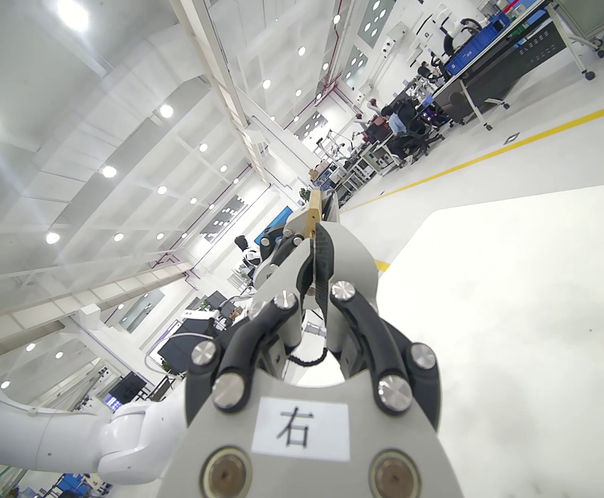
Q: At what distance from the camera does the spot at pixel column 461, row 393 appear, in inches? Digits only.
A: 9.9
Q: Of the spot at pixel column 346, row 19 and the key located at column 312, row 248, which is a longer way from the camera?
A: spot at pixel column 346, row 19
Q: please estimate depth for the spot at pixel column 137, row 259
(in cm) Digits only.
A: 626.3
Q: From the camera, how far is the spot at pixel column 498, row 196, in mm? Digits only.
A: 1696
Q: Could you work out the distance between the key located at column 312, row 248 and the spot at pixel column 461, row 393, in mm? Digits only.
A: 276
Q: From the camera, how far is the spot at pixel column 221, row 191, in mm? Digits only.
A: 7244
